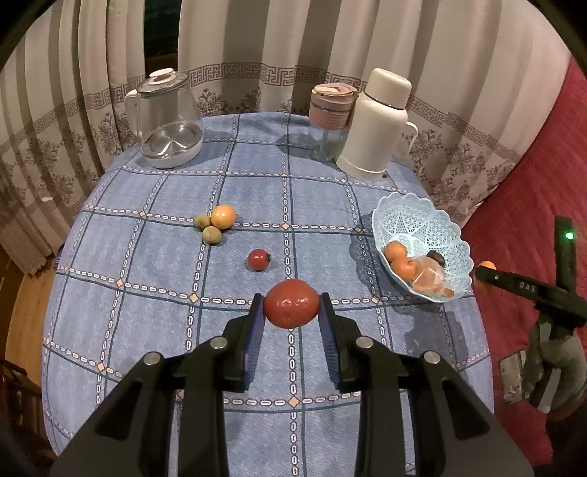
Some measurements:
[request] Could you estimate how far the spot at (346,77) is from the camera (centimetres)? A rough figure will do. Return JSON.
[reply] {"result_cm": 45}
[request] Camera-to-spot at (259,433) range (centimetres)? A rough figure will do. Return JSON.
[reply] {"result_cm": 18}
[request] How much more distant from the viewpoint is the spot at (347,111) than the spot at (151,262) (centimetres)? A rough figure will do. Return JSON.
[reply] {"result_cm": 10}
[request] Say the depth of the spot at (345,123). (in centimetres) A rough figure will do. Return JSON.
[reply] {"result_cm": 41}
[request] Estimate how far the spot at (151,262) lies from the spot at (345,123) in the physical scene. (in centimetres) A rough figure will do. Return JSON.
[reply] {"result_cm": 44}
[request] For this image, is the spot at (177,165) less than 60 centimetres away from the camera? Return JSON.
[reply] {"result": true}
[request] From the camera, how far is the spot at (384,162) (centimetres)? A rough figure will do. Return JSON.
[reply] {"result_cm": 45}
